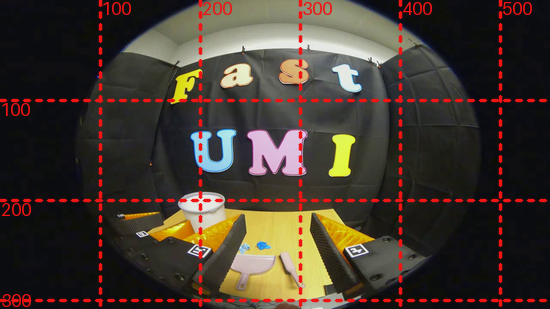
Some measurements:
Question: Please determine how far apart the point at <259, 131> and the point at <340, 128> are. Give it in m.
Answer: 0.445m

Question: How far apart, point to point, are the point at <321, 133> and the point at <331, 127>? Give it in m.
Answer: 0.073m

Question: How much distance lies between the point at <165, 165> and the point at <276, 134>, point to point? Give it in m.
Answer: 0.891m

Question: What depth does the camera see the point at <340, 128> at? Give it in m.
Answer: 0.625m

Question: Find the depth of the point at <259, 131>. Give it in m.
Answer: 0.656m

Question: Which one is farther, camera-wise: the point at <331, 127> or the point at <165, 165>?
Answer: the point at <165, 165>

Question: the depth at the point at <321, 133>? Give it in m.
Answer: 0.644m

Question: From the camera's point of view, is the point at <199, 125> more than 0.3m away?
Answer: yes

